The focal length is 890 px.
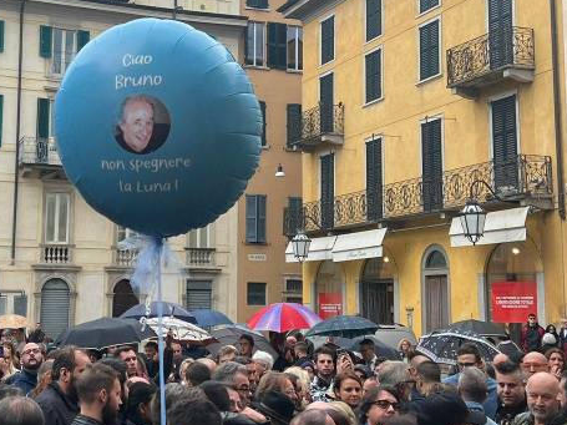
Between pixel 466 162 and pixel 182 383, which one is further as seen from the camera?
pixel 466 162

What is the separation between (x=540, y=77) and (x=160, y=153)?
17713 mm

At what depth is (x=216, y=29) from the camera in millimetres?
34389

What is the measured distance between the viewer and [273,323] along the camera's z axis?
15363mm

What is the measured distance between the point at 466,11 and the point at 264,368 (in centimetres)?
1741

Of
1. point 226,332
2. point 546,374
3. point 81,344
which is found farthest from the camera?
point 226,332

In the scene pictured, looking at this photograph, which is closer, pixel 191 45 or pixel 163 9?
pixel 191 45

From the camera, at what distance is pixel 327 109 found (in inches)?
1203

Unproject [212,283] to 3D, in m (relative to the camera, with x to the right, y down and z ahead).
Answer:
(-2.69, 2.65, 33.39)

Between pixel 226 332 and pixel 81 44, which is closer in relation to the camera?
pixel 226 332

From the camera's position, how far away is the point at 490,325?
19.8 metres

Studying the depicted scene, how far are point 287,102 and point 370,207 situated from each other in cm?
971

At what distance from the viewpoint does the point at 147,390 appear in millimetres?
6842

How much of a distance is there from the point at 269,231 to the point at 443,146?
1134cm

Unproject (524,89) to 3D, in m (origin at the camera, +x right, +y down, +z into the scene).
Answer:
(5.86, -3.05, 22.57)

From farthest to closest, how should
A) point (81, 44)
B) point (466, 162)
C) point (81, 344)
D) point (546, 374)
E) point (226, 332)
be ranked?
point (81, 44)
point (466, 162)
point (226, 332)
point (81, 344)
point (546, 374)

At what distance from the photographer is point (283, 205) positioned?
35.3 meters

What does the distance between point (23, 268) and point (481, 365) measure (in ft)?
77.5

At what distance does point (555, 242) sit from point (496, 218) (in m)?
1.58

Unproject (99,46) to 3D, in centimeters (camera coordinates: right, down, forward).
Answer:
(-132, -118, 622)

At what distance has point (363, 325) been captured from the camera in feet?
50.4

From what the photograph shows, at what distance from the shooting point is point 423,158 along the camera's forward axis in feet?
84.4

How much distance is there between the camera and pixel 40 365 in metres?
8.39
